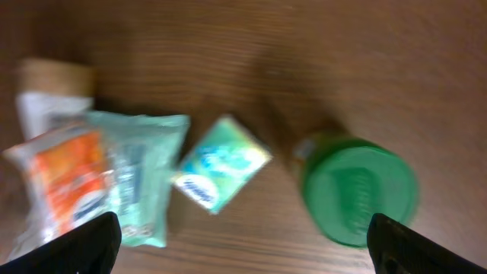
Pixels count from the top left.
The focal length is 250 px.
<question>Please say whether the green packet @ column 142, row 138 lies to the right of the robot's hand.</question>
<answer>No</answer>
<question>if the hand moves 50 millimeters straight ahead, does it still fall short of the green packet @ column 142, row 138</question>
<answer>Yes</answer>
